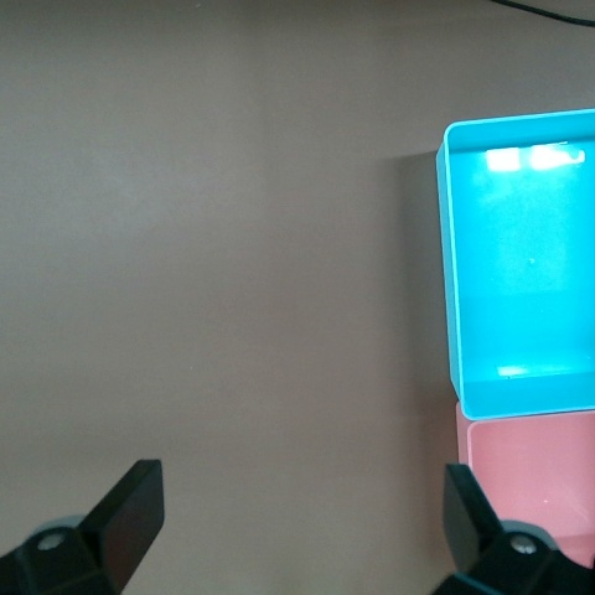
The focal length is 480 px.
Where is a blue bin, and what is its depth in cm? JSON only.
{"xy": [560, 203], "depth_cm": 59.4}
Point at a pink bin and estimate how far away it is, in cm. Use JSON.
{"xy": [593, 476], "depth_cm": 63.1}
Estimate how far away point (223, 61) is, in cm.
58.2
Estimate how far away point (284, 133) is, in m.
0.589
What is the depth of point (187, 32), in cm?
57.9
